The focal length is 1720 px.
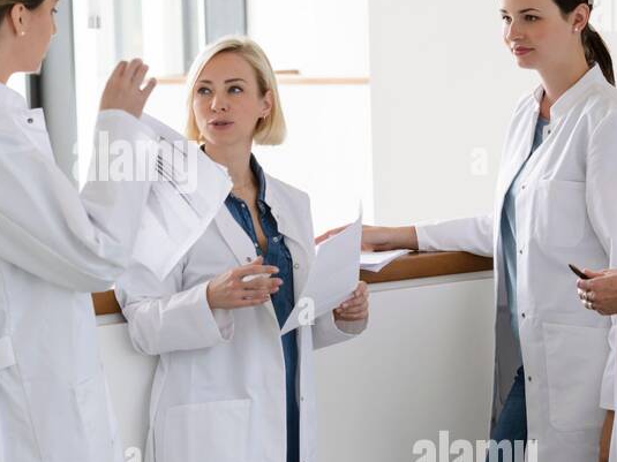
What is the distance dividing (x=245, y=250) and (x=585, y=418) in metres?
0.73

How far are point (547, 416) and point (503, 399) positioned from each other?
7.0 inches

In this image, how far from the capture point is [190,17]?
943 cm

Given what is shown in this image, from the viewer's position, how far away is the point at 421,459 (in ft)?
11.1

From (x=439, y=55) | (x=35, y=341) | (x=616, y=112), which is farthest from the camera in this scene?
(x=439, y=55)

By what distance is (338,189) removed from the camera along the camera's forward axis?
24.6 ft

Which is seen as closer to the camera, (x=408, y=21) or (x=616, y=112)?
(x=616, y=112)

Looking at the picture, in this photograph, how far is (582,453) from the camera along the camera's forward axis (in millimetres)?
3196

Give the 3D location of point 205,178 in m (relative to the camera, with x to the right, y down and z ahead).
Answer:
(-0.17, -0.09, 2.84)

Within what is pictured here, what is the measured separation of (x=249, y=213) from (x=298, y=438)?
1.31 ft

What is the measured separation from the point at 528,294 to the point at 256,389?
589 mm

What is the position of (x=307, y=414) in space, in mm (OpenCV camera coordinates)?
(-3, 317, 2994)

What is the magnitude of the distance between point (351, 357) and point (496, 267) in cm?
34

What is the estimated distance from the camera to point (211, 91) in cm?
297

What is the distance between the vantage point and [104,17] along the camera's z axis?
29.7 ft

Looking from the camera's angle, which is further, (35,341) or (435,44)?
(435,44)

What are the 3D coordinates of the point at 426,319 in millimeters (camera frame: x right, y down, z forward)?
(225, 171, 3358)

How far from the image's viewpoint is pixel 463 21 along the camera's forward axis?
5.79 m

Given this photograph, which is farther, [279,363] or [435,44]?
[435,44]

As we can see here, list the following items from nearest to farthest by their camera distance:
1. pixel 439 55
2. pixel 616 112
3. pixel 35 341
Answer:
pixel 35 341, pixel 616 112, pixel 439 55

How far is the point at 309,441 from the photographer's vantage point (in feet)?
9.83

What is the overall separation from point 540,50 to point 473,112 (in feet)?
8.66

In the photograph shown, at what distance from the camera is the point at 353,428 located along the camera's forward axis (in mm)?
3268
